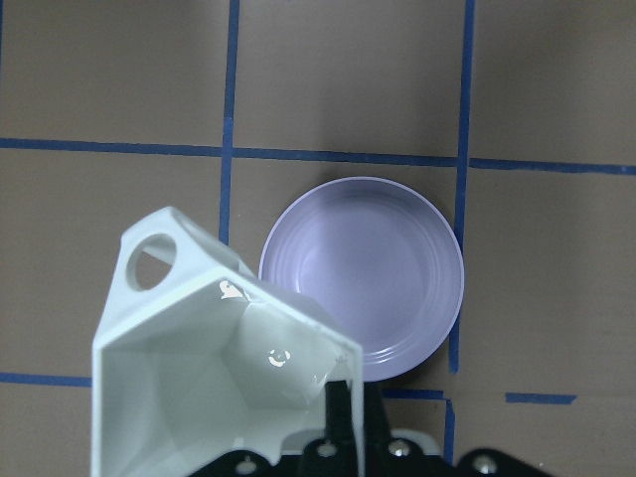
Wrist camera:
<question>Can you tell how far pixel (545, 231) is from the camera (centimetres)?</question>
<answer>Approx. 47.1 cm.</answer>
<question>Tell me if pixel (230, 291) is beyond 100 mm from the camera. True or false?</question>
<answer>True.</answer>
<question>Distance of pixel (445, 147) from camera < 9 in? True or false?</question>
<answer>False.</answer>
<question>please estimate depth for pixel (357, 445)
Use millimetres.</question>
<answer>Approx. 121 mm.</answer>
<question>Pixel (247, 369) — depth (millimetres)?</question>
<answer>Approx. 235 mm.</answer>
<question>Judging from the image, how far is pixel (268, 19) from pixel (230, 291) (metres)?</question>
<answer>Approx. 0.368 m.</answer>
